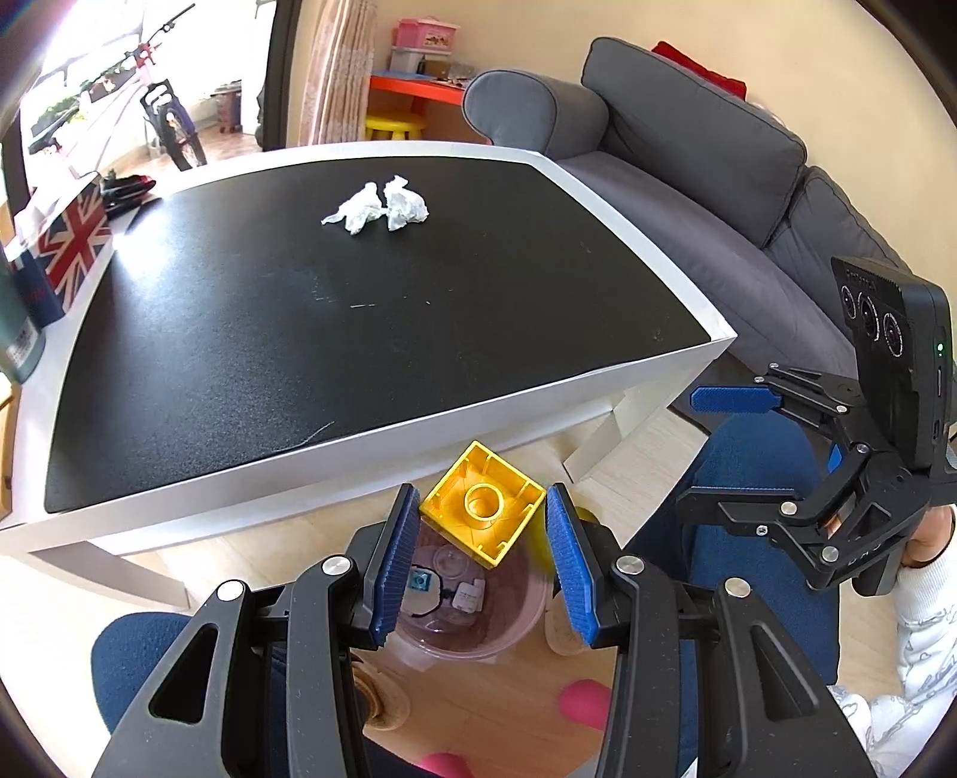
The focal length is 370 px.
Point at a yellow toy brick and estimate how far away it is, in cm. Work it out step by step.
Position in the image: (483, 503)
Edge pixels: (452, 543), (510, 465)
Span in pixels = sqrt((510 - 452)^2 + (543 - 465)^2) = 97 px
True span: about 3.2 cm
Depth = focal length * true span / span in pixels = 370 * 3.2 / 97 = 12.2 cm
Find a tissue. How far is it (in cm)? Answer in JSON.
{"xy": [404, 206], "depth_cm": 30.4}
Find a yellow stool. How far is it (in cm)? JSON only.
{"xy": [404, 125], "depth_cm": 110.0}
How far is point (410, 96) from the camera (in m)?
1.247
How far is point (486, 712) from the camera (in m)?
0.449
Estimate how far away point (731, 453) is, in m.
0.274
